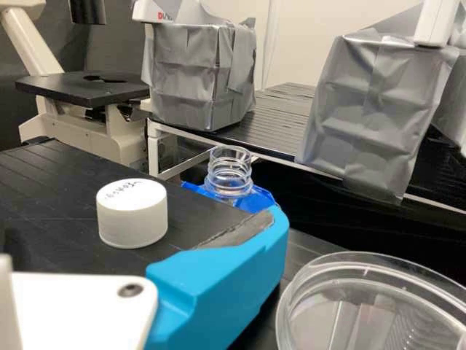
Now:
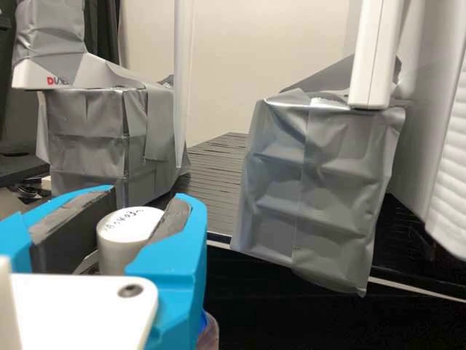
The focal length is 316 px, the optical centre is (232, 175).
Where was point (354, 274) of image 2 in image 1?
[394, 184]
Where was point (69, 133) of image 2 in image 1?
[171, 62]
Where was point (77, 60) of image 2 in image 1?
[179, 0]
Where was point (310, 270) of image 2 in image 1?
[358, 180]
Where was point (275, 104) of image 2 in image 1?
[351, 40]
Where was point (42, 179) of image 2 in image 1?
[141, 101]
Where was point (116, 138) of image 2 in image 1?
[209, 68]
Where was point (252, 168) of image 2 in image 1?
[323, 94]
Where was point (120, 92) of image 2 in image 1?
[217, 27]
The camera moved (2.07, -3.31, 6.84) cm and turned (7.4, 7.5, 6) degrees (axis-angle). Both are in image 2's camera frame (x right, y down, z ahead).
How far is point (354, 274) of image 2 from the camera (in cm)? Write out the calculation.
Same point in image 1: (394, 184)
Lens distortion: small
Without the rotation = (394, 184) rotated by (-7.4, -7.5, -6) degrees = (348, 209)
Parallax in y = 209 - 274 = -65 px
Pixels from centre = 209 - 175 = 34 px
Depth = (focal length × move down - pixels from centre × move ahead) / parallax = (316 × (-3.31) - 34 × 6.84) / (-65) = (-1045.96 - 232.56) / (-65) = -1278.52 / (-65) = 19.7 cm
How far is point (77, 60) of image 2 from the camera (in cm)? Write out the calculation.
Same point in image 1: (179, 0)
Lens distortion: small
Without the rotation = (179, 0) rotated by (-7.4, -7.5, -6) degrees = (124, 53)
Parallax in x = 124 - 77 = 47 px
Pixels from centre = 124 - 232 = -108 px
Depth = (focal length × move right - pixels from centre × move ahead) / parallax = (316 × 2.07 - (-108) × 6.84) / 47 = (654.12 - (-738.72)) / 47 = 1392.84 / 47 = 29.6 cm
